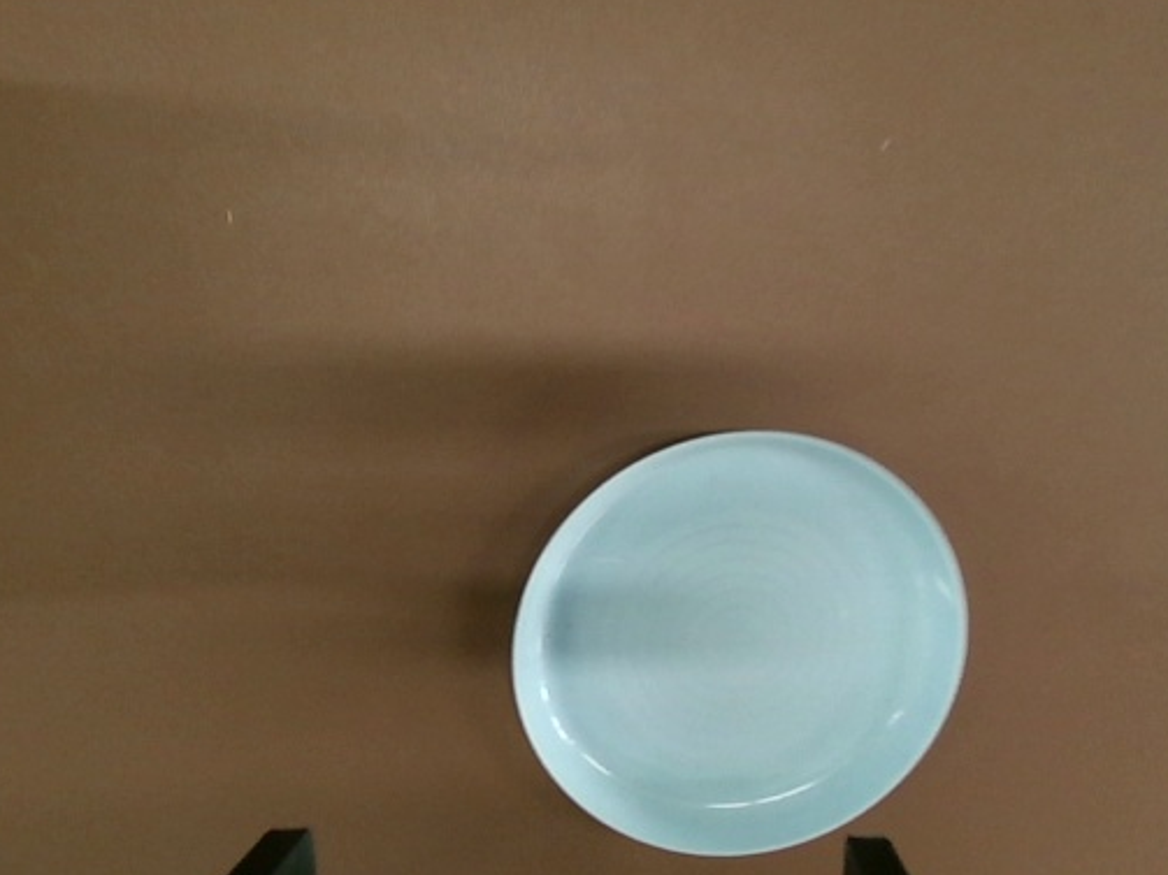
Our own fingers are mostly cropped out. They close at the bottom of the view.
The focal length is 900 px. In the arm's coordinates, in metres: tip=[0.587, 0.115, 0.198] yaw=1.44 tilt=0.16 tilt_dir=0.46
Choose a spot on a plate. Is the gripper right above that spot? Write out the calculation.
Plate: pixel (741, 641)
Where the gripper would land: (569, 558)
Error right in the picture ≈ 0.070 m
Error up in the picture ≈ -0.040 m
Picture right, in the arm's axes = (cos(yaw), sin(yaw)) = (cos(1.44), sin(1.44)) = (0.130, 0.991)
Picture up, in the arm's axes = (-sin(yaw), cos(yaw)) = (-0.991, 0.130)
Move = error right × picture right + error up × picture up = 0.070 × (0.130, 0.991) + (-0.040) × (-0.991, 0.130) = (0.049, 0.064) m
Goal = tip + move = (0.587, 0.115) + (0.049, 0.064) = (0.636, 0.179) m
Length of the move = √(0.049² + 0.064²) = 0.081 m
Lined up (within 0.02 m)? 0.081 ≥ 0.02, so no
